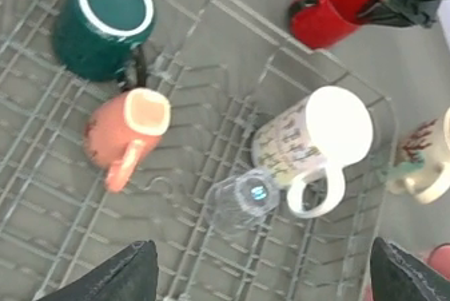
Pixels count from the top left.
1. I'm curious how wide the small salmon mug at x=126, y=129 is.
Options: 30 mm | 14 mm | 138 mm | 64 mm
64 mm
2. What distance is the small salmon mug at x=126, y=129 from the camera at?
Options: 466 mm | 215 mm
466 mm
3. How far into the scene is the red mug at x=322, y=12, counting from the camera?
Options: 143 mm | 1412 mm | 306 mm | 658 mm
658 mm
